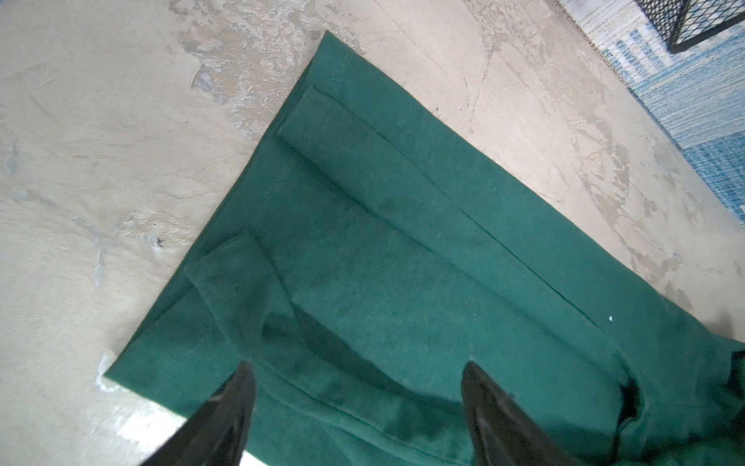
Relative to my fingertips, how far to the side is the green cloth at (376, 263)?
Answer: Right 0.015 metres.
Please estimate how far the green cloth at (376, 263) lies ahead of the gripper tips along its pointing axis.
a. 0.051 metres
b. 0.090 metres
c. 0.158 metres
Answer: b
